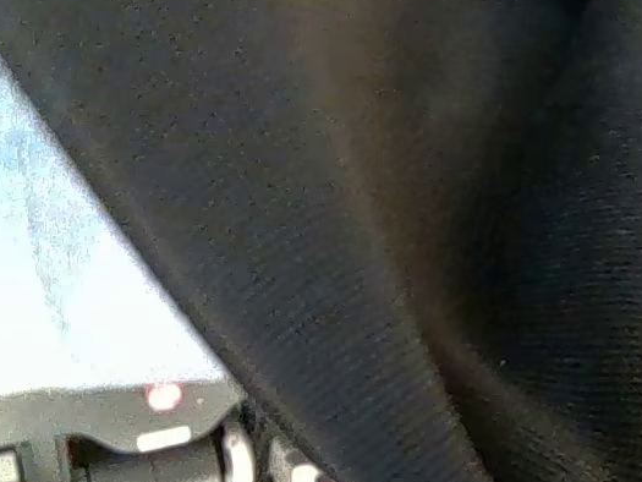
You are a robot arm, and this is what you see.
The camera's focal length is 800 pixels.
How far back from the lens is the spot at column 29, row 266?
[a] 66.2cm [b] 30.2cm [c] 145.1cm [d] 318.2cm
b
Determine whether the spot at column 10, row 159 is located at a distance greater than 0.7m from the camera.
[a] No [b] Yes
a
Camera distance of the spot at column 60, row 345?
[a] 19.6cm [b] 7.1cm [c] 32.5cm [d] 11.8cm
c
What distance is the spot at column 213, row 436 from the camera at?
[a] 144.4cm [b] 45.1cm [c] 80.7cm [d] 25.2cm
c
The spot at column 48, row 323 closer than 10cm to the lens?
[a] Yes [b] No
b
